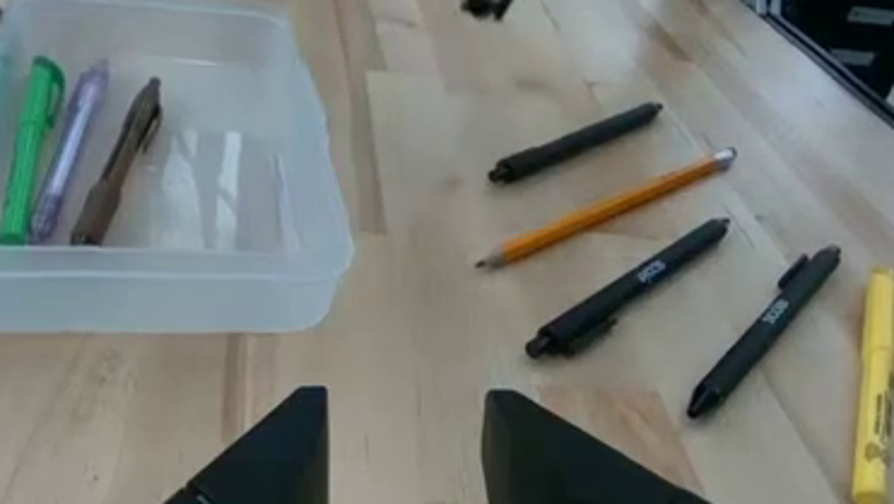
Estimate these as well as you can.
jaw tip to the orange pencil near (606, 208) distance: 0.28 meters
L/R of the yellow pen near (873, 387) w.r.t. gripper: right
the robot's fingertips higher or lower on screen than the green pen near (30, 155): lower
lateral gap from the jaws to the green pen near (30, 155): left by 0.14 meters
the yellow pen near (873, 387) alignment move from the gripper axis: right by 0.18 meters / down by 0.07 meters
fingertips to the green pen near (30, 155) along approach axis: 0.22 meters
